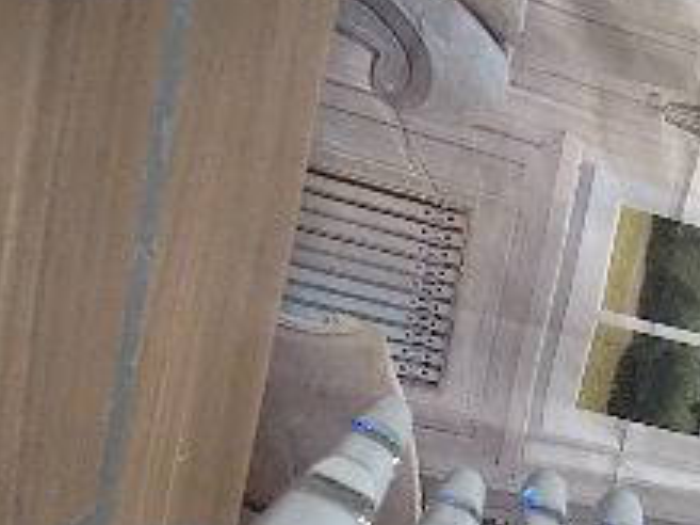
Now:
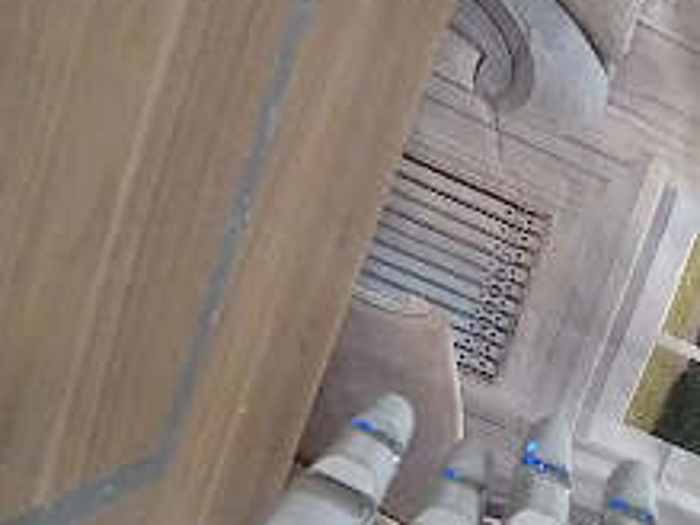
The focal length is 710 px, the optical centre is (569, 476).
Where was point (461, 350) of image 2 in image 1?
[400, 362]
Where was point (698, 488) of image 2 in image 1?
[661, 459]
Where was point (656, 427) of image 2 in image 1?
[610, 405]
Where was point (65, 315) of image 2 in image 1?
out of view
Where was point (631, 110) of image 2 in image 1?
[536, 89]
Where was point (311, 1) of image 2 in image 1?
[188, 3]
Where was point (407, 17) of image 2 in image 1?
[292, 20]
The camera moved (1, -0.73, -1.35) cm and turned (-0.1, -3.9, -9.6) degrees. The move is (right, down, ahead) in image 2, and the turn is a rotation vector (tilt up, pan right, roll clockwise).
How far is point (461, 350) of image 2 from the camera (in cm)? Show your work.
Match in image 1: (400, 362)
Lens distortion: small, but non-square pixels can throw off triangulation
Depth ≈ 61.6 cm
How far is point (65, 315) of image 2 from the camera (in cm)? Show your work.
Match in image 1: out of view, so can't triangulate
Depth ≈ 22.8 cm
